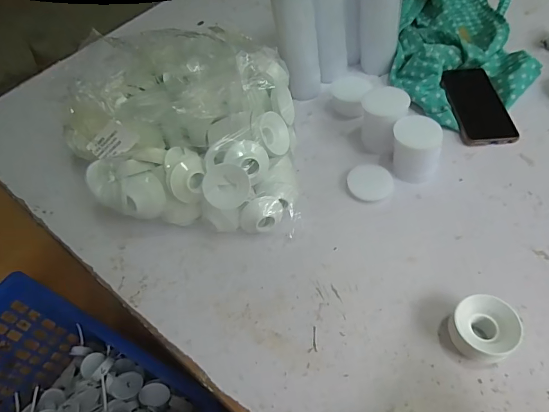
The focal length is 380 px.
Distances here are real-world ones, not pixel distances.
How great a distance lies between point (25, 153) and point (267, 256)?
1.519ft

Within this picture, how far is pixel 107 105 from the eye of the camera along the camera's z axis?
1.503 feet

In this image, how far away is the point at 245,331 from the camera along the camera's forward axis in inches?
16.60

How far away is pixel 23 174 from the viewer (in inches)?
24.07

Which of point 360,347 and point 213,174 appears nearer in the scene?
point 360,347

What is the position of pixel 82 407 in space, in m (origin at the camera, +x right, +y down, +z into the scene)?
(-0.453, 0.475, 0.890)

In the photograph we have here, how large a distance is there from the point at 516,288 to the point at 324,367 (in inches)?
9.07

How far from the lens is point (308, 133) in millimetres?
610

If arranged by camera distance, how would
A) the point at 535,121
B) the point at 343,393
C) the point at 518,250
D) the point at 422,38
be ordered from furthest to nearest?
the point at 422,38 > the point at 535,121 > the point at 518,250 > the point at 343,393

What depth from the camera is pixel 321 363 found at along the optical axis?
1.295ft

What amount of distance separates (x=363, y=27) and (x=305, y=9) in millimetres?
125

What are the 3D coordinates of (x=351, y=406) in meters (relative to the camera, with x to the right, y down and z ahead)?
(0.075, 0.195, 0.367)

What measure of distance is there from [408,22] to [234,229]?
53.9 centimetres

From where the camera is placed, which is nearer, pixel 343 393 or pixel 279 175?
pixel 343 393

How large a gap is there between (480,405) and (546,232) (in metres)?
0.226

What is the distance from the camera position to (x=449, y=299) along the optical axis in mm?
417

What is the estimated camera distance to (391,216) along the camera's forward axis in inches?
19.19

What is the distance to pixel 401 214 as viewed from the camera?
0.488 meters

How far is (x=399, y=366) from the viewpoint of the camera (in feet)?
1.257

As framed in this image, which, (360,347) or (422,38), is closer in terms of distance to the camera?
(360,347)

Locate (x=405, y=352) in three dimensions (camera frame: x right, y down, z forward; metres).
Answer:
(0.135, 0.151, 0.390)

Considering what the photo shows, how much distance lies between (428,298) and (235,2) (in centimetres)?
80.5

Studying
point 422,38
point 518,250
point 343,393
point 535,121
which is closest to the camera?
point 343,393
